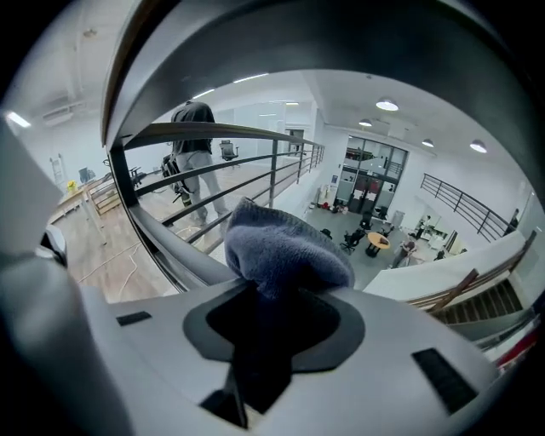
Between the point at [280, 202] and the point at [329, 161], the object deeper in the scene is the point at [329, 161].
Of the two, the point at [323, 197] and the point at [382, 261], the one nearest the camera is the point at [382, 261].
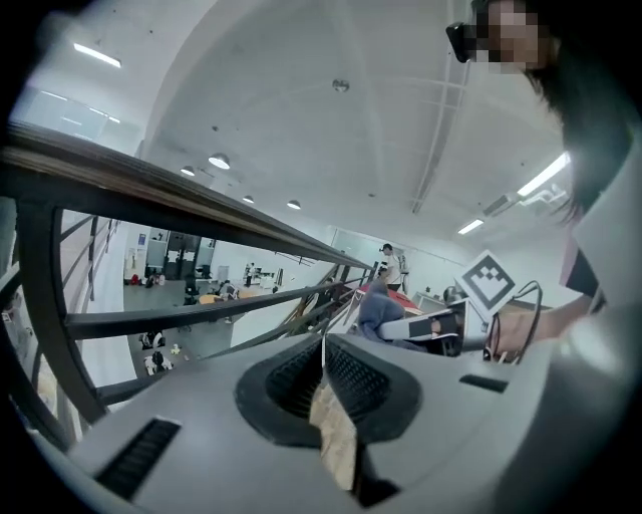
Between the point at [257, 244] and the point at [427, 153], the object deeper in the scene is the point at [427, 153].
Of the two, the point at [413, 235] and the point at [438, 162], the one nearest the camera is the point at [438, 162].
